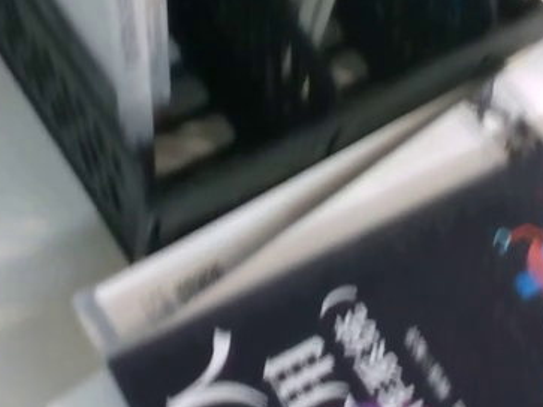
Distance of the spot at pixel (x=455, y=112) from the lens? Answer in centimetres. 39.1 cm
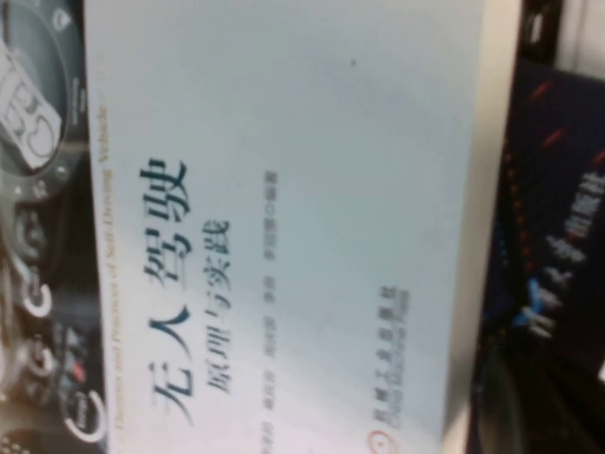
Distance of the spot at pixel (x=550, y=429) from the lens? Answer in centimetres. 8.5 cm
